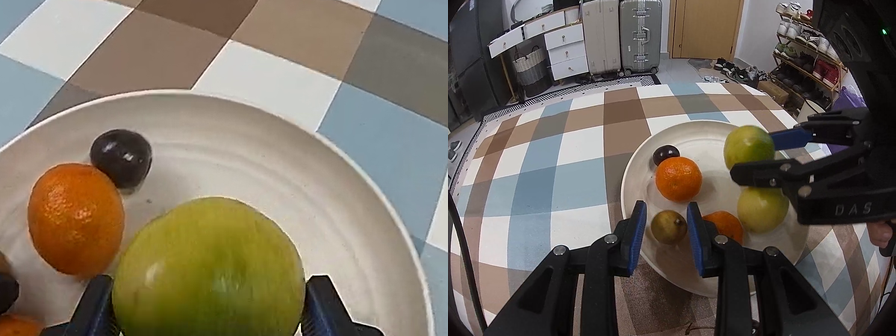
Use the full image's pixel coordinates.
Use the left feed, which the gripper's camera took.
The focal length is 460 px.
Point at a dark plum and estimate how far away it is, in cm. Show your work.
Location: (121, 157)
Opposite edges: (101, 135), (146, 177)
Size in pixels = sqrt((146 - 101)^2 + (177 - 135)^2) = 62 px
True size: about 2.9 cm
Distance = focal length * true size / size in pixels = 460 * 2.9 / 62 = 21.5 cm
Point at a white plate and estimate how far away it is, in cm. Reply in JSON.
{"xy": [345, 182], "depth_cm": 19.9}
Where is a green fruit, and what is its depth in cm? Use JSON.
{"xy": [209, 288], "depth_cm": 10.3}
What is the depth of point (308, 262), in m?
0.200
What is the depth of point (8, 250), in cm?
21.4
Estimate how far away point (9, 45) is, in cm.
29.9
